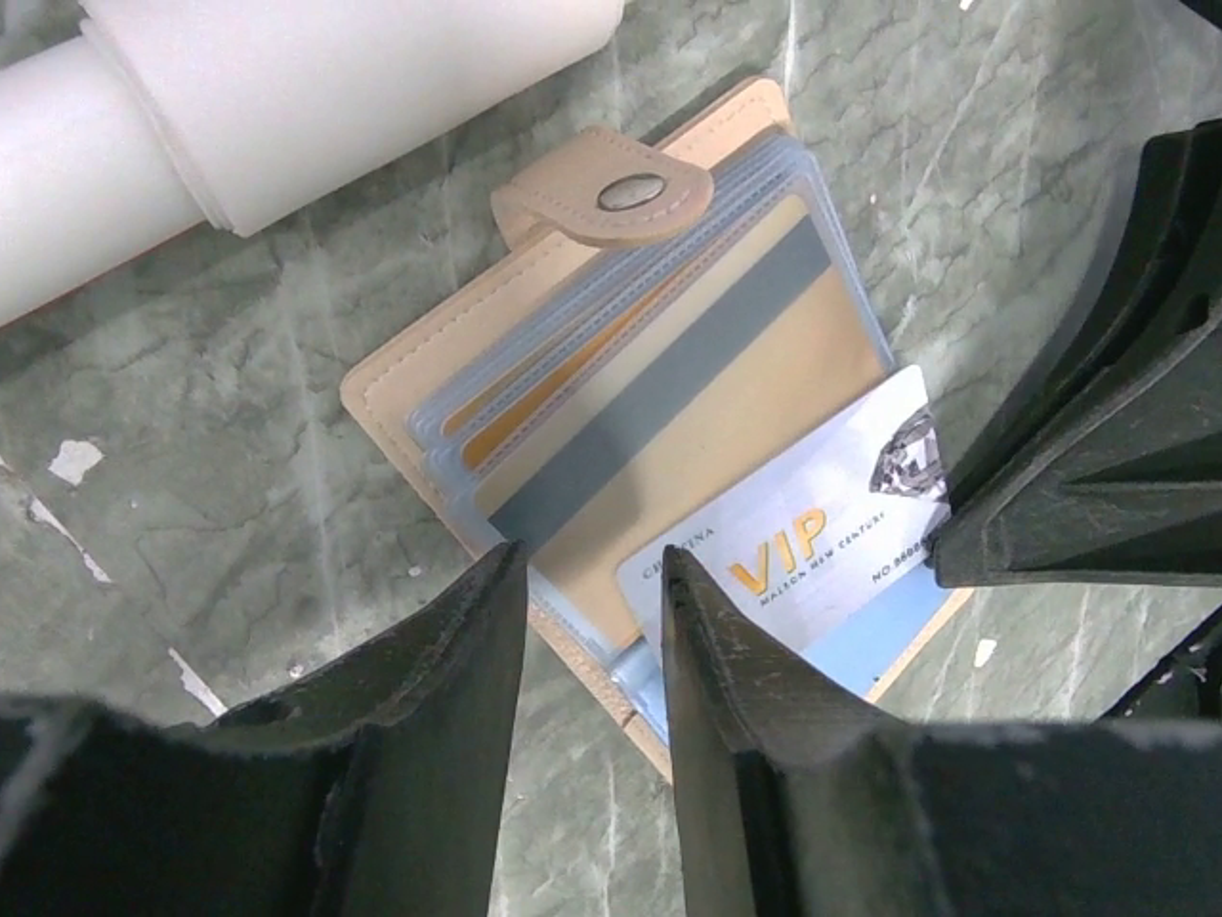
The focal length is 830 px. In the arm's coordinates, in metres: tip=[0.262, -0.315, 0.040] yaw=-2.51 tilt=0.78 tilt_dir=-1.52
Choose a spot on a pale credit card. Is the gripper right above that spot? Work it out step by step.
Pale credit card: pixel (804, 539)
Where the gripper would land: (559, 535)
Offset right in the picture ≈ 0.060 m
Offset up in the picture ≈ -0.010 m
Picture right, in the arm's axes = (cos(yaw), sin(yaw)) = (cos(-2.51), sin(-2.51)) = (-0.807, -0.590)
Picture up, in the arm's axes = (-sin(yaw), cos(yaw)) = (0.590, -0.807)
Move = offset right × picture right + offset up × picture up = 0.060 × (-0.807, -0.590) + (-0.010) × (0.590, -0.807) = (-0.054, -0.027) m
Goal = tip + move = (0.262, -0.315) + (-0.054, -0.027) = (0.208, -0.342) m
Length of the move = √((-0.054)² + (-0.027)²) = 0.060 m
Lined up (within 0.02 m)? 0.060 ≥ 0.02, so no
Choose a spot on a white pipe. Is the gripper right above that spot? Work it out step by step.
White pipe: pixel (220, 106)
Where the gripper would land: (559, 535)
Offset right in the picture ≈ -0.054 m
Offset up in the picture ≈ 0.072 m
Picture right, in the arm's axes = (cos(yaw), sin(yaw)) = (cos(-2.51), sin(-2.51)) = (-0.807, -0.590)
Picture up, in the arm's axes = (-sin(yaw), cos(yaw)) = (0.590, -0.807)
Move = offset right × picture right + offset up × picture up = -0.054 × (-0.807, -0.590) + 0.072 × (0.590, -0.807) = (0.086, -0.026) m
Goal = tip + move = (0.262, -0.315) + (0.086, -0.026) = (0.348, -0.341) m
Length of the move = √(0.086² + (-0.026)²) = 0.090 m
Lined up (within 0.02 m)? 0.090 ≥ 0.02, so no
